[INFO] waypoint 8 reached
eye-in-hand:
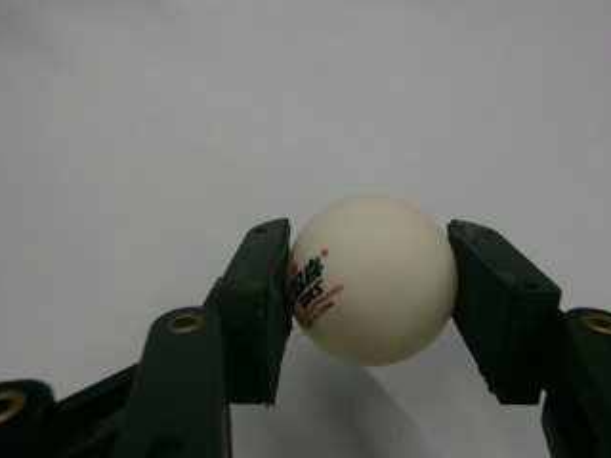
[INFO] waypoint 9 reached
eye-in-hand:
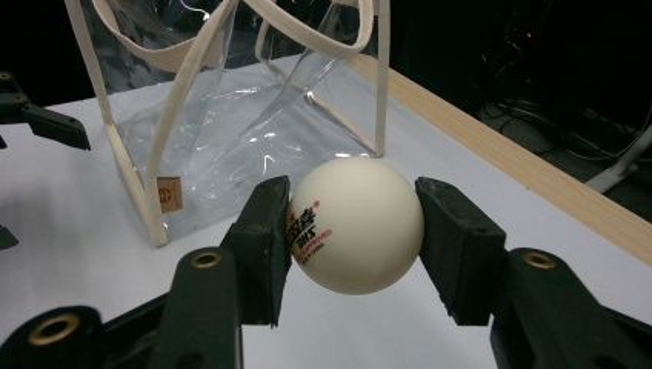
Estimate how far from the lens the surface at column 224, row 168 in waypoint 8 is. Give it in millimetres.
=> 177 mm
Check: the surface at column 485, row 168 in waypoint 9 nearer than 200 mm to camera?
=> No
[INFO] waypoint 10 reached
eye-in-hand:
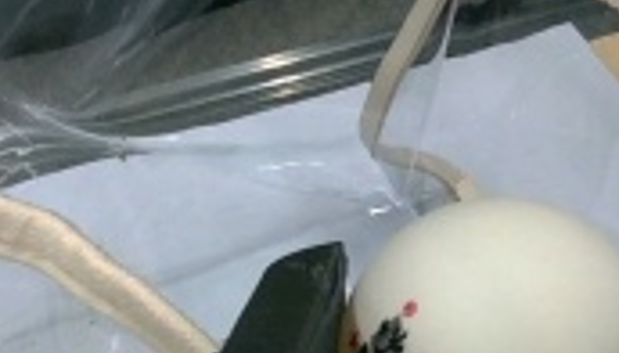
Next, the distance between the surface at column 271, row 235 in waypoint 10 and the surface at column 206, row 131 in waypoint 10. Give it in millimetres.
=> 66 mm
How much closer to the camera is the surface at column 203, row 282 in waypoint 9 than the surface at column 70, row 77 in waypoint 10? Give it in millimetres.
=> 172 mm
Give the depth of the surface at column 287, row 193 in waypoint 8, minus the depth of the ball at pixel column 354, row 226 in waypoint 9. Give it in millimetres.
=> 88 mm
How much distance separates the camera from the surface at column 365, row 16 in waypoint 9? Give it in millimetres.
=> 225 mm
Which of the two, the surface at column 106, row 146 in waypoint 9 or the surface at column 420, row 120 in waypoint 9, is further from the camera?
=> The surface at column 420, row 120 in waypoint 9
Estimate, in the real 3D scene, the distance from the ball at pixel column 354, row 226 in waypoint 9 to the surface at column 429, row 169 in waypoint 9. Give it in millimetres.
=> 307 mm
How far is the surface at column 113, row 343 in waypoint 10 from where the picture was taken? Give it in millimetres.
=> 315 mm
